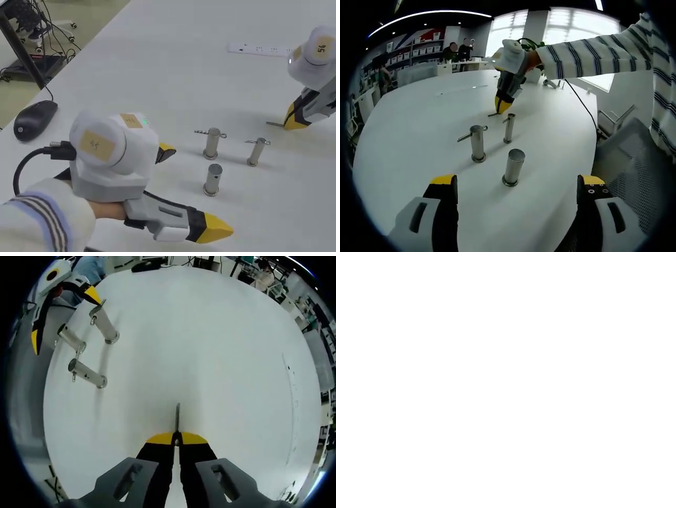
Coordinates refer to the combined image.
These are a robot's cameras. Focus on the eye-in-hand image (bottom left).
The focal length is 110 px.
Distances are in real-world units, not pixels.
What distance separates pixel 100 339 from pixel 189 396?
17.2cm

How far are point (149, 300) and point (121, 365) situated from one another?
0.15m

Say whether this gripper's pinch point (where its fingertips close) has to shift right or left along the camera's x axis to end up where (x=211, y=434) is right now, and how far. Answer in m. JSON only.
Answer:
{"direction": "right", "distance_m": 0.042}

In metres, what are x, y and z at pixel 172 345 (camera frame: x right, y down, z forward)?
(-0.002, -0.054, 0.149)

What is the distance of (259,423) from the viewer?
12.8cm

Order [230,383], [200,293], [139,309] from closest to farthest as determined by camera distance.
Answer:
[230,383] → [139,309] → [200,293]

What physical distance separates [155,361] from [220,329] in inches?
4.94

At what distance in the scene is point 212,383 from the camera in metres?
0.14

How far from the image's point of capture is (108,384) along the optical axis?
0.13m

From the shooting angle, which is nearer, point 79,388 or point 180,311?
point 79,388

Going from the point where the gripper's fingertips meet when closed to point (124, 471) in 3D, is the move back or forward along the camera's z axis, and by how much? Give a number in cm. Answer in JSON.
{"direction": "back", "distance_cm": 8.5}

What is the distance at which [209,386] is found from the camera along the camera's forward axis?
5.43 inches

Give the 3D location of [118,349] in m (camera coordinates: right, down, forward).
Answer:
(-0.081, -0.050, 0.143)

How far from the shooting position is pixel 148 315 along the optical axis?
164mm

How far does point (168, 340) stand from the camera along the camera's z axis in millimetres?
151

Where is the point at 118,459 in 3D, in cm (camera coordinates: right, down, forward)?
(-7.3, 9.9, 10.6)

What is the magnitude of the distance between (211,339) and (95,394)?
7.43 inches

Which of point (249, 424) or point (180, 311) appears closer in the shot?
point (249, 424)

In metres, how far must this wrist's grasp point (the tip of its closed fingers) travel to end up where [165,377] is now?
0.07

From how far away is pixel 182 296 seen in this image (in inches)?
7.29

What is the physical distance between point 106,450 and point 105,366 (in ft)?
0.39

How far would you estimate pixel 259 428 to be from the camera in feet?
0.41

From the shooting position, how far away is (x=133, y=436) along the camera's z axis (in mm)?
116

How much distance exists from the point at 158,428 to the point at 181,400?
0.04 meters

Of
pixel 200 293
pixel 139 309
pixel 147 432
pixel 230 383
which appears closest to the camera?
pixel 147 432

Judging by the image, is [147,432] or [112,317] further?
[112,317]

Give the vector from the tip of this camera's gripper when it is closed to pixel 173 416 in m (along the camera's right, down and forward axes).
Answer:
(-0.005, -0.024, 0.001)
